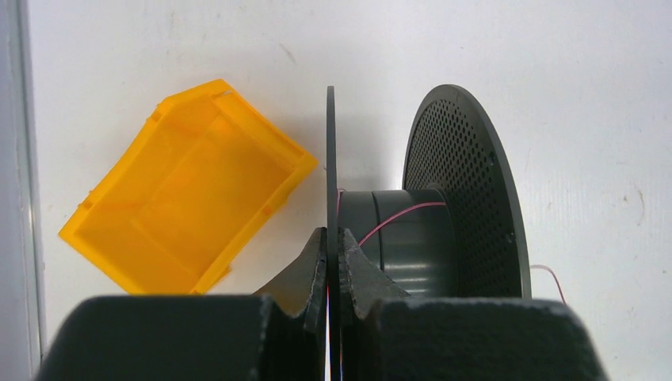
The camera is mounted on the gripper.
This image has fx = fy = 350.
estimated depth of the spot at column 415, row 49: 337 millimeters
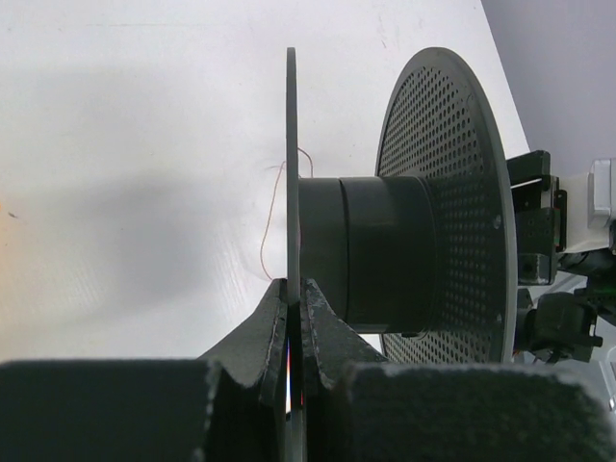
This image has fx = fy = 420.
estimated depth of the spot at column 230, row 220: 455 millimeters
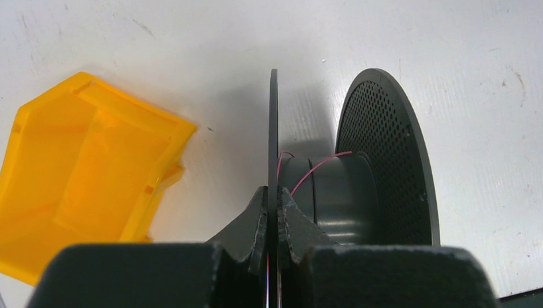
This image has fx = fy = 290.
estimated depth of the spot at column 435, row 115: 287 millimeters
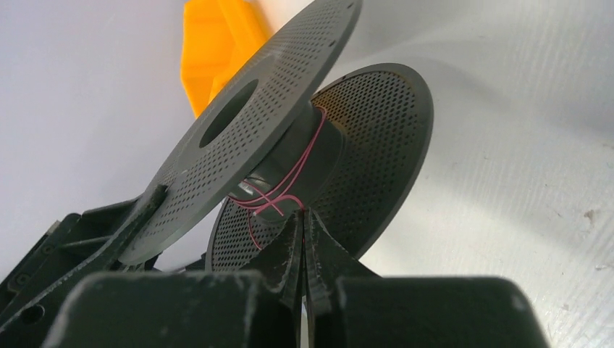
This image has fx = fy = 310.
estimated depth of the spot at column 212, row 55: 474 millimeters
